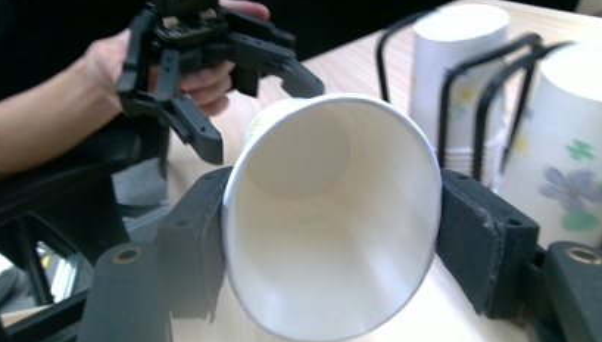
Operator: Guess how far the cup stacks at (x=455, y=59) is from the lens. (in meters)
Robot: 0.189 meters
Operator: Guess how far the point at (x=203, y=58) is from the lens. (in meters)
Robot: 0.229 meters
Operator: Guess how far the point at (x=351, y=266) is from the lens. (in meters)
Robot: 0.106 meters
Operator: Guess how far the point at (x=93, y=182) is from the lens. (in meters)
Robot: 0.383 meters
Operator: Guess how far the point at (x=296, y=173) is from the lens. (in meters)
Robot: 0.147 meters
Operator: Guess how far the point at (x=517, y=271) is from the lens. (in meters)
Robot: 0.068 meters
